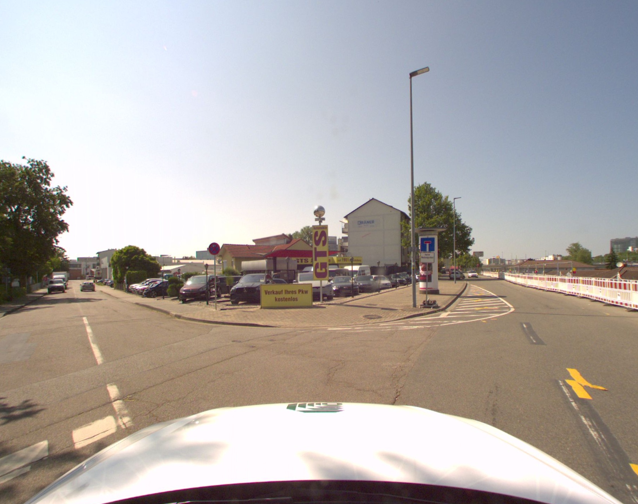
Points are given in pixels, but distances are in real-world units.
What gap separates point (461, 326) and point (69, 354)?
32.6 feet

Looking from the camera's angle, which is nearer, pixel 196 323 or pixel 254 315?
pixel 196 323

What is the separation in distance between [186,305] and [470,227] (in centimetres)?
5615

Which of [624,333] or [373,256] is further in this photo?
[373,256]

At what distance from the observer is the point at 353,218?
2614 inches

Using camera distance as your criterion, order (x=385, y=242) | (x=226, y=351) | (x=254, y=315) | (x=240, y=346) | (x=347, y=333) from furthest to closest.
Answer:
(x=385, y=242) → (x=254, y=315) → (x=347, y=333) → (x=240, y=346) → (x=226, y=351)

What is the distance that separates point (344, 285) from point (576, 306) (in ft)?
40.6

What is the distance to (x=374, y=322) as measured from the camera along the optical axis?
11.8m

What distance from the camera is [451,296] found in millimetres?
20695

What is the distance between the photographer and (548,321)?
10172mm

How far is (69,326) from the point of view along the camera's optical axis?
38.1ft

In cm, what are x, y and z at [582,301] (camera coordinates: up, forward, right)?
(-232, 1636, 1246)

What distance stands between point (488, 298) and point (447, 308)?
18.8ft

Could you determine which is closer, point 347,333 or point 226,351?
point 226,351

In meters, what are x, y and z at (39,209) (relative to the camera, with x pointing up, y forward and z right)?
(4.01, 32.45, -26.97)

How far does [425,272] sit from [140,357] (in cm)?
1930

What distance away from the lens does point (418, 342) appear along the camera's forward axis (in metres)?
7.64

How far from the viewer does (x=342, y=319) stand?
40.8 feet

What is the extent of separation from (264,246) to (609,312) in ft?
170

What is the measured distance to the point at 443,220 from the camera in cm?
5768

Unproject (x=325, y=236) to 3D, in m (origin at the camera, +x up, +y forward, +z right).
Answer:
(0.71, 16.38, 0.29)

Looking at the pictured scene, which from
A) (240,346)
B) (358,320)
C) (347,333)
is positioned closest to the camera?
(240,346)

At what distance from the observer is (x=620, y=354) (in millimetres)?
6039
